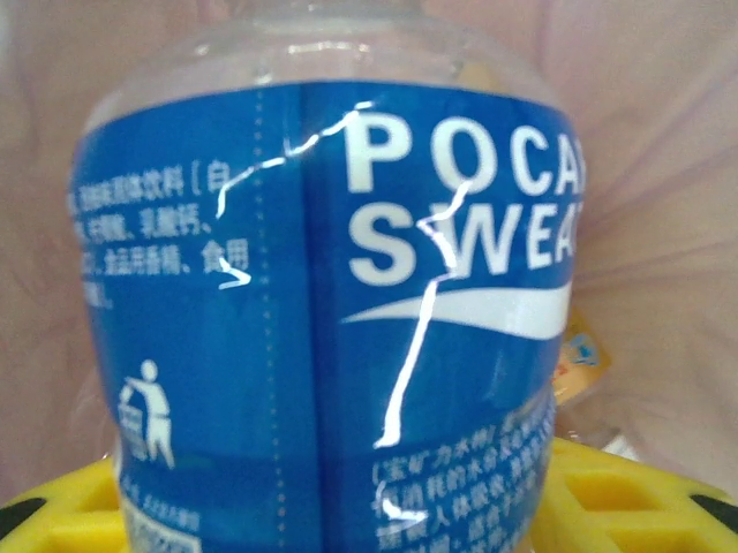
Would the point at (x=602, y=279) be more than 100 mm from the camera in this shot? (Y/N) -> Y.
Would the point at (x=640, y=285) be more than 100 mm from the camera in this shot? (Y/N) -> Y.
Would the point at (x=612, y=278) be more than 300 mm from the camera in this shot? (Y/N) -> N.
